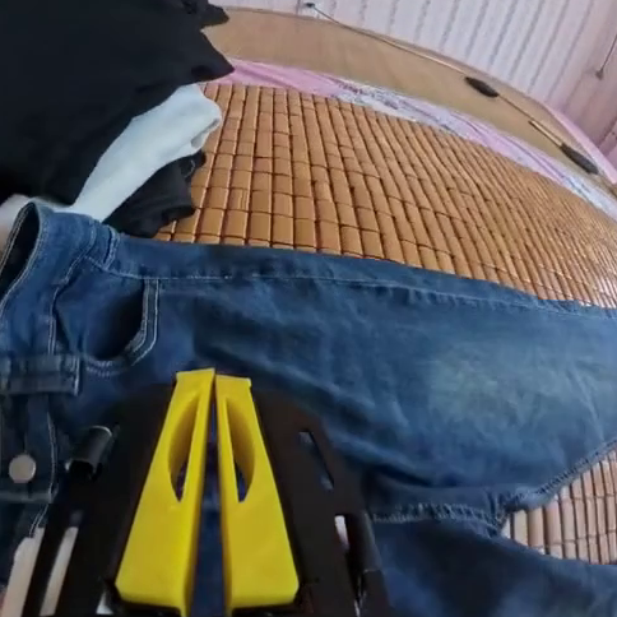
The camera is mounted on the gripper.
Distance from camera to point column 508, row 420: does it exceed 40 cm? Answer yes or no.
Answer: No.
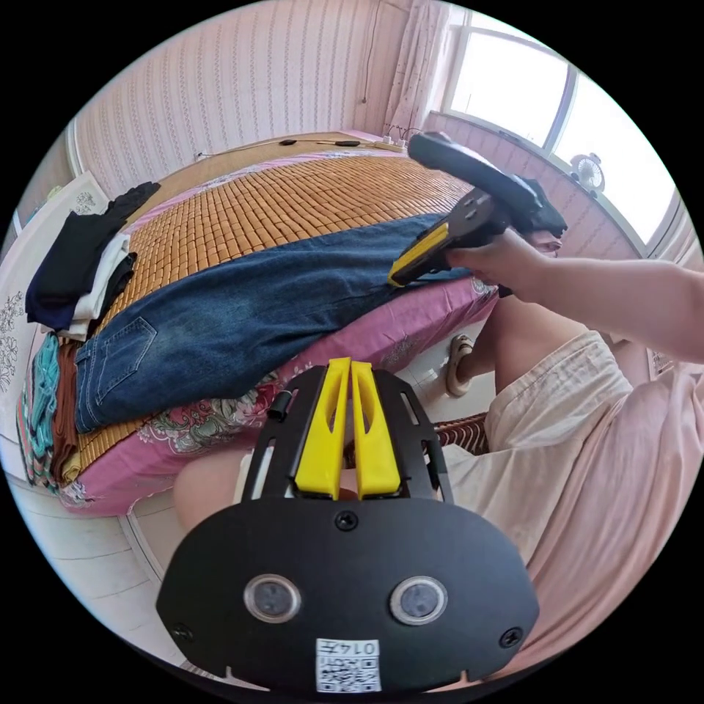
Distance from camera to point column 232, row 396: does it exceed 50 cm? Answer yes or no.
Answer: No.
